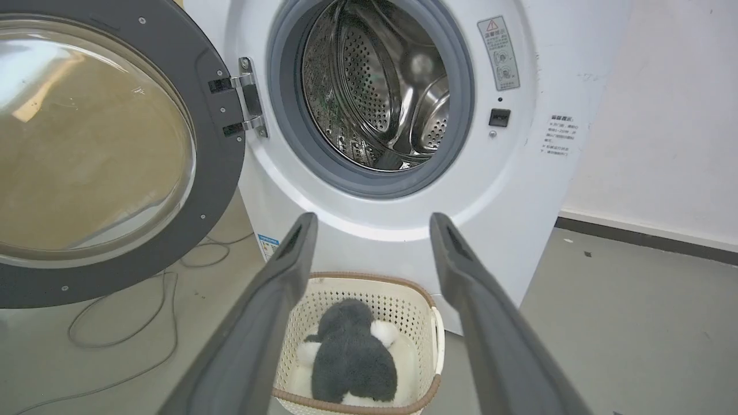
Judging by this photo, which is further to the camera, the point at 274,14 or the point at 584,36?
the point at 274,14

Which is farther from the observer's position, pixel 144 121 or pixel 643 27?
pixel 643 27

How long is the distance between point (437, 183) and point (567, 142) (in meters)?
0.176

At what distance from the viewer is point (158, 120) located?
386 mm

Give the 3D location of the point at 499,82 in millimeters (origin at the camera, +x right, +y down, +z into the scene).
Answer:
(157, -148, 337)

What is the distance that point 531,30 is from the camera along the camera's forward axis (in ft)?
0.939

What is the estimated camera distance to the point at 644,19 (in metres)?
0.576

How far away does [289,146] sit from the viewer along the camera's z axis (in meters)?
0.536

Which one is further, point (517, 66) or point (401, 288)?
point (401, 288)

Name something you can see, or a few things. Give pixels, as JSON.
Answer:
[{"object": "thin cable", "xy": [118, 342]}]

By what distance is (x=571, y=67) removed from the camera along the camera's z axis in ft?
0.937

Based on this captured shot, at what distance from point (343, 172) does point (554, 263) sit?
26.00 inches

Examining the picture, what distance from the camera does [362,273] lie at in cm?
58.4

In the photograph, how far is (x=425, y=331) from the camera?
1.737 feet

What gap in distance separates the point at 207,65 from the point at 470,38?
37.9 centimetres

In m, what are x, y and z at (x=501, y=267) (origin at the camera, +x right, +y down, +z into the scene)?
(0.215, 0.101, 0.456)

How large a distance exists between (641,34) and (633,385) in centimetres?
74.2

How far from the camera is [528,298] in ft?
2.267
